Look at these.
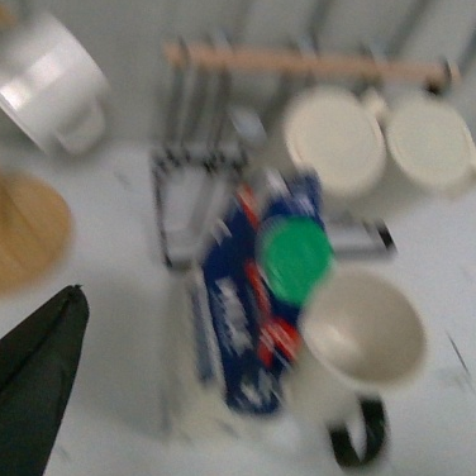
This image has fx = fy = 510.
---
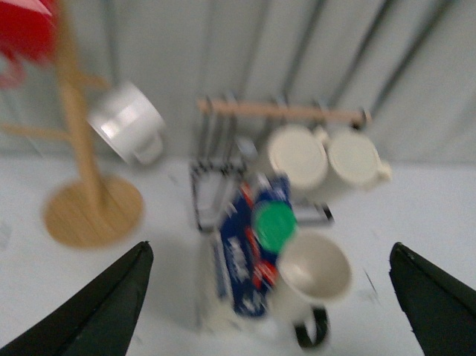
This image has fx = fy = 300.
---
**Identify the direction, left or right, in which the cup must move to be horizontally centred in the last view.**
right

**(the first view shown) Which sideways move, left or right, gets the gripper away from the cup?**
right

